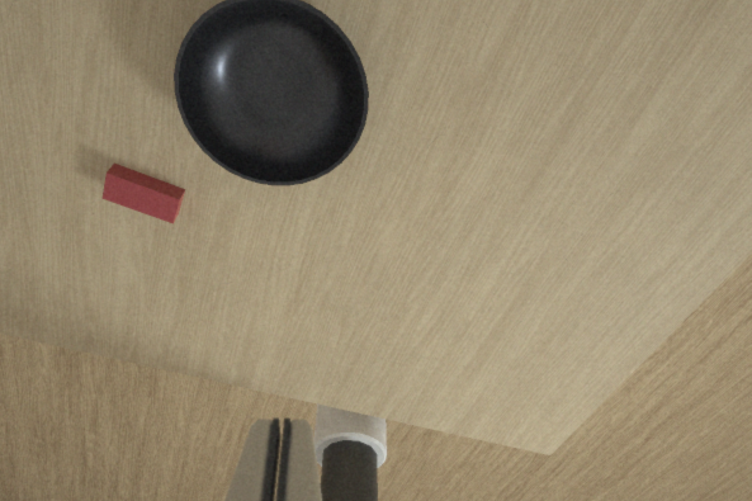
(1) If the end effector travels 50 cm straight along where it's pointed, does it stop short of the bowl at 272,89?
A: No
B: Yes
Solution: A
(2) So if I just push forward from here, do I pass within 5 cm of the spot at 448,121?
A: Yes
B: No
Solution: B
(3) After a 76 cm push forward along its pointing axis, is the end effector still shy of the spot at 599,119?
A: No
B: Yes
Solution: A
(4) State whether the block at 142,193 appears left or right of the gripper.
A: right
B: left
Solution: B
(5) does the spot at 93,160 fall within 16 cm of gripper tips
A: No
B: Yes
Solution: A
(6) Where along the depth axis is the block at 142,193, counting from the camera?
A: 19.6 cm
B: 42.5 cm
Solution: B
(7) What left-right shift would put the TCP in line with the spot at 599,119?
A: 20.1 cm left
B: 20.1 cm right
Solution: B
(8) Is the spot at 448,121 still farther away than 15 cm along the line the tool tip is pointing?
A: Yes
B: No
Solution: A
